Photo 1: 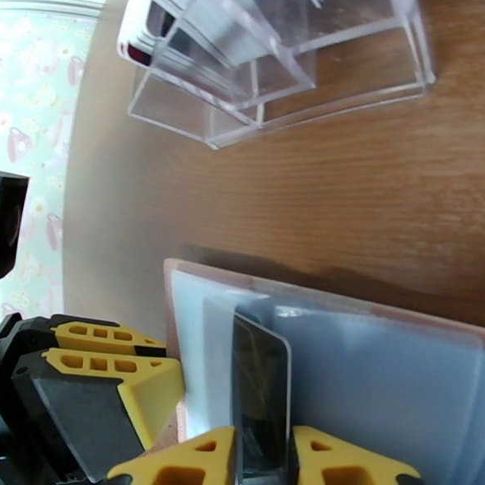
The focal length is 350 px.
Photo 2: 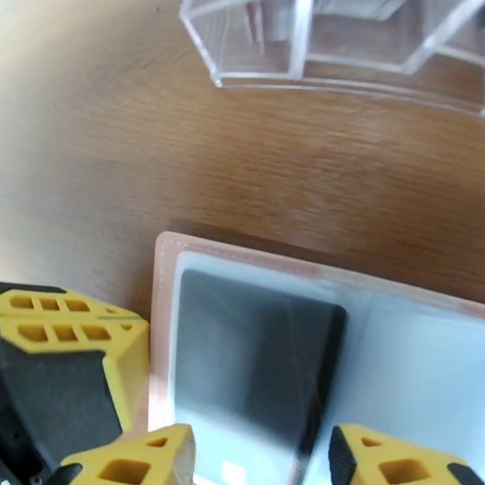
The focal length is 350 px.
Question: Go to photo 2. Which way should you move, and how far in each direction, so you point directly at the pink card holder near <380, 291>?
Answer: right: 29 millimetres and up: 30 millimetres

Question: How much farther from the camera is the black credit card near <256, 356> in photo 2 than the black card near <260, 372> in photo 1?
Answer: 22 millimetres

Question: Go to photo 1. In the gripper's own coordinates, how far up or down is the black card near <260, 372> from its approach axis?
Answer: up: 15 millimetres

